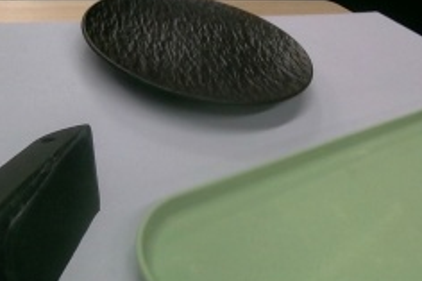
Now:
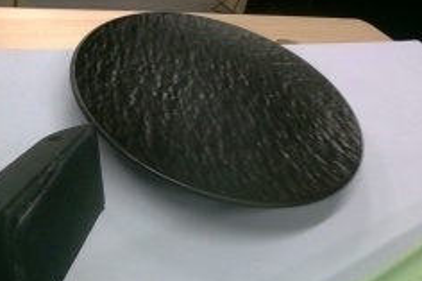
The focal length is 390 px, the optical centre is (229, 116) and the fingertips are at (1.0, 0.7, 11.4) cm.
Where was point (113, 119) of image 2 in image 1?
[117, 56]
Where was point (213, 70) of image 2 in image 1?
[193, 31]
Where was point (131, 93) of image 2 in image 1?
[129, 45]
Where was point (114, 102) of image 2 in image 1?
[116, 48]
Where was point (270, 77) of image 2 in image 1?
[240, 35]
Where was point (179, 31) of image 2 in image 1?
[164, 5]
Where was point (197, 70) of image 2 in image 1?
[180, 31]
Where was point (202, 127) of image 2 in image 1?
[185, 66]
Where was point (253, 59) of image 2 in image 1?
[225, 23]
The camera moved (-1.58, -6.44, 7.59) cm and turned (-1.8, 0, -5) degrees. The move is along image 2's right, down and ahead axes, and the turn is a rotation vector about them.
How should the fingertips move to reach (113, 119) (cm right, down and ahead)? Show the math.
Match in image 1: (117, 56)
Lens distortion: small
Corrected for the turn = (117, 56) rotated by (1.8, 0, 5) degrees = (123, 34)
Parallax in y = 34 - 119 = -85 px
Pixels from centre = 34 - 116 = -82 px
Depth = (focal length · move down - pixels from centre · move ahead) / parallax = (390 · (-6.44) - (-82) · 7.59) / (-85) = (-2511.6 - (-622.38)) / (-85) = -1889.22 / (-85) = 22.2 cm
Right of the camera = (x - centre x) · depth / focal length = (113 - 229) · 22.2 / 390 = -6.6 cm
Down from the camera = (y - centre y) · depth / focal length = (119 - 116) · 22.2 / 390 = 0.2 cm
Offset = (right, down, depth) - fingertips = (-6.6, 0.2, 22.2) - (1.0, 0.7, 11.4) = (-7.6, -0.5, 10.8) cm
Between the fingers? no
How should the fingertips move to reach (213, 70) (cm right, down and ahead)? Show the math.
Match in image 1: (193, 31)
Lens distortion: small
Corrected for the turn = (193, 31) rotated by (1.8, 0, 5) degrees = (201, 15)
Parallax in y = 15 - 70 = -55 px
Pixels from centre = 15 - 116 = -101 px
Depth = (focal length · move down - pixels from centre · move ahead) / parallax = (390 · (-6.44) - (-101) · 7.59) / (-55) = (-2511.6 - (-766.59)) / (-55) = -1745.01 / (-55) = 31.7 cm
Right of the camera = (x - centre x) · depth / focal length = (213 - 229) · 31.7 / 390 = -1.3 cm
Down from the camera = (y - centre y) · depth / focal length = (70 - 116) · 31.7 / 390 = -3.7 cm
Offset = (right, down, depth) - fingertips = (-1.3, -3.7, 31.7) - (1.0, 0.7, 11.4) = (-2.3, -4.4, 20.3) cm
Between the fingers? no
